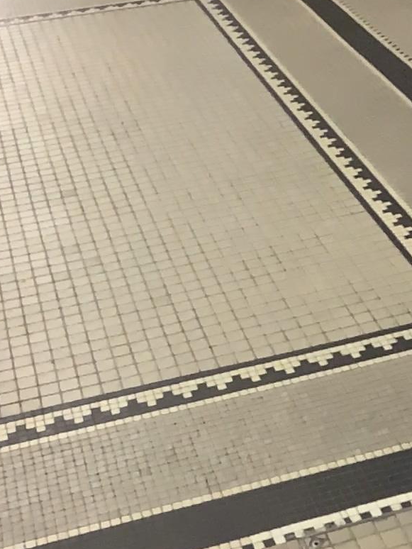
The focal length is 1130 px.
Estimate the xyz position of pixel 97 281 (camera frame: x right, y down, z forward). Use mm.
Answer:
(-279, 17, 2949)

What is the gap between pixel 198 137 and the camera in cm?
367

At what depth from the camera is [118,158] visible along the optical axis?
3.58 metres

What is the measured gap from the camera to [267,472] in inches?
87.8

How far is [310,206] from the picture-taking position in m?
3.19

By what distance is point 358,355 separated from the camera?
8.37 ft

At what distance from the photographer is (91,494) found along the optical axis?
2.24m

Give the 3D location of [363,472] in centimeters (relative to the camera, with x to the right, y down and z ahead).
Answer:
(31, 39, 220)

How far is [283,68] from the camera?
163 inches

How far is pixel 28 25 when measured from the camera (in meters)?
4.76

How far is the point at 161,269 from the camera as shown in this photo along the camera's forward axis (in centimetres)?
297
